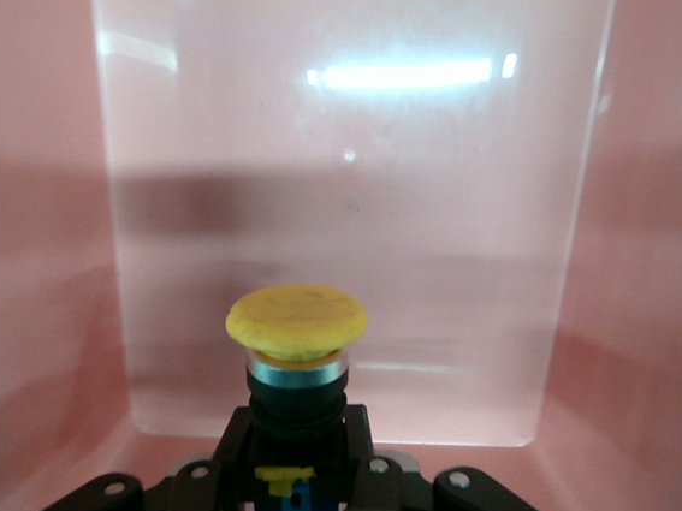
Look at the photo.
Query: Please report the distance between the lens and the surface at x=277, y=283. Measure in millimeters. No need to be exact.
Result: around 226mm
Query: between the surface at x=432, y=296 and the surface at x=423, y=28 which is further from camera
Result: the surface at x=432, y=296
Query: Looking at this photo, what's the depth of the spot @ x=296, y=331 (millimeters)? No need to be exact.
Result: around 117mm
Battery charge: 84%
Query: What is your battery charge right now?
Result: My battery charge is 84%.
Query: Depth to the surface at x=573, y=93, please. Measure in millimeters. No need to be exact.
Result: around 204mm
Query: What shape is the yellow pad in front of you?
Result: Round and slightly domed
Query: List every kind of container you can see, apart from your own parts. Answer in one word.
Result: Bin
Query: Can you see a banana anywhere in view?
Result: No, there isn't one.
